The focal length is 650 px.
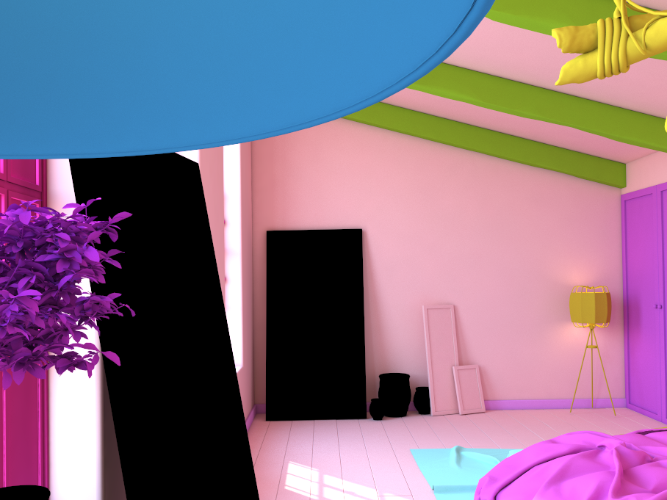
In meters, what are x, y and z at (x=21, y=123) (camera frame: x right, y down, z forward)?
(-0.23, -0.09, 0.48)

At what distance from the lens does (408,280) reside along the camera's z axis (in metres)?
7.88

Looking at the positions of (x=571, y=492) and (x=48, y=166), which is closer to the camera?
(x=48, y=166)

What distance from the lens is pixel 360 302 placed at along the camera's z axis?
7.64 meters

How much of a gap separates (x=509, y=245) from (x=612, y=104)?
7.47 ft

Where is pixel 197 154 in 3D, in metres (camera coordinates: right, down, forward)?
(-0.94, -0.66, 4.53)

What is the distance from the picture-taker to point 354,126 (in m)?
7.95

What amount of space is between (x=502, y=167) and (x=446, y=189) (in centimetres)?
74

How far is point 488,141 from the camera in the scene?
7.84 metres

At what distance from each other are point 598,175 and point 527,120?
137 cm

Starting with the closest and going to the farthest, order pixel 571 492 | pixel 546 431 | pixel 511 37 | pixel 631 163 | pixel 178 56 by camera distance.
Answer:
pixel 178 56 → pixel 571 492 → pixel 511 37 → pixel 546 431 → pixel 631 163

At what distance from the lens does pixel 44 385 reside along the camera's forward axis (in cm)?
240

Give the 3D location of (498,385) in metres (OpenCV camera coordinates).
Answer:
(1.99, 1.64, 7.84)

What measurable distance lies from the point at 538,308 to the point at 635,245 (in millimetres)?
1313

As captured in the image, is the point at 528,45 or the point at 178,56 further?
the point at 528,45

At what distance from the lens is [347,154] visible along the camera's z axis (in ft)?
26.0

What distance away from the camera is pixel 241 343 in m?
6.78

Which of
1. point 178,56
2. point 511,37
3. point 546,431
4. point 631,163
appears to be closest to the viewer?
point 178,56

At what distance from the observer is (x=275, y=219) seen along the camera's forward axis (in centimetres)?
789

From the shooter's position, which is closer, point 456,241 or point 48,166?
point 48,166

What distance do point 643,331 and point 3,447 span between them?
7084 millimetres

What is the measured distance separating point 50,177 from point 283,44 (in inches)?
90.7

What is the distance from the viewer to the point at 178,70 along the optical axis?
1.49 ft
